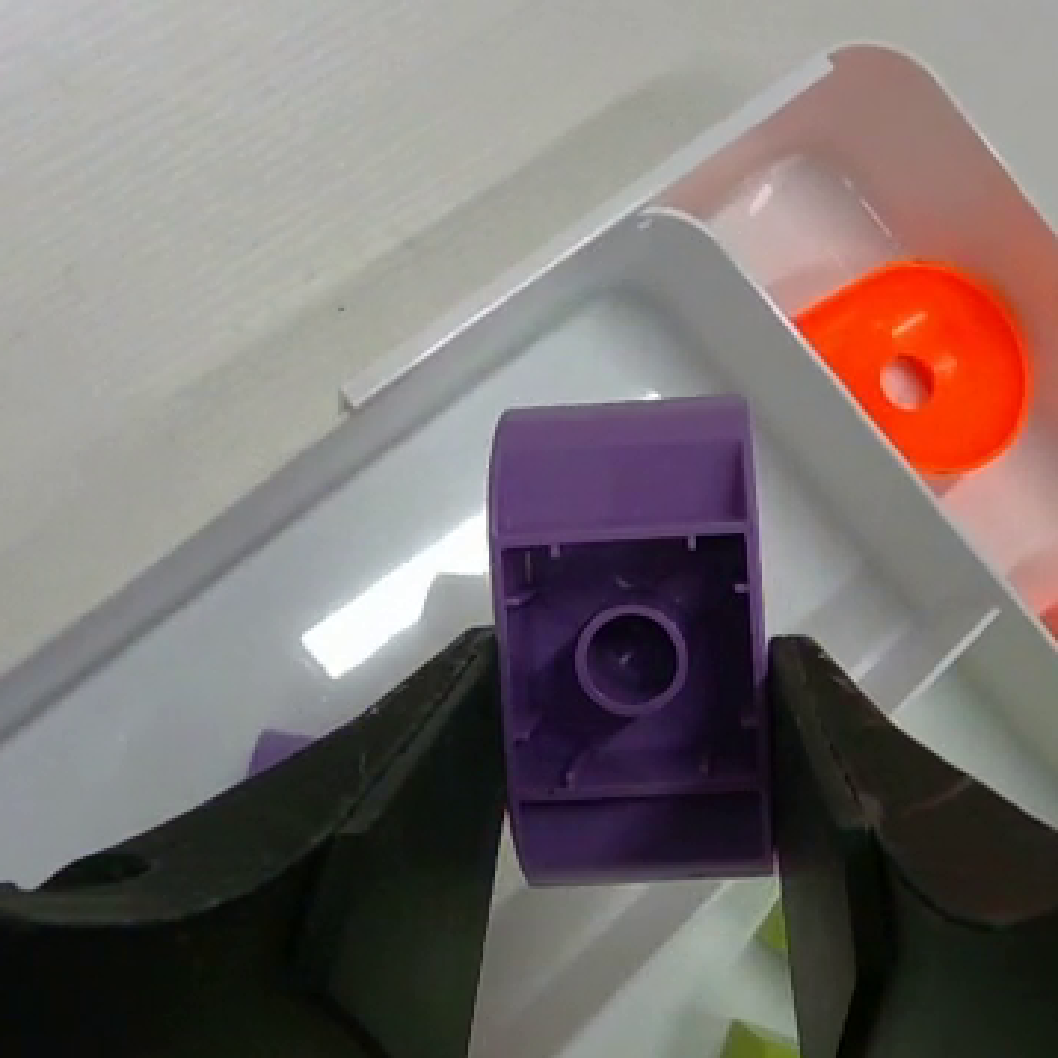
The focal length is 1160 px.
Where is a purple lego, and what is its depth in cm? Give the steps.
Pixel: (626, 576)
Opposite edges: (616, 403), (644, 879)
Apparent size = sqrt((644 - 616)^2 + (879 - 403)^2) = 477 px
Real size ≈ 5.9 cm
Distance from the camera = focal length * real size / apparent size = 1160 * 5.9 / 477 = 14.3 cm
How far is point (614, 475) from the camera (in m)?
0.138
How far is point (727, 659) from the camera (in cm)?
14.3
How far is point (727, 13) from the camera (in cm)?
26.9
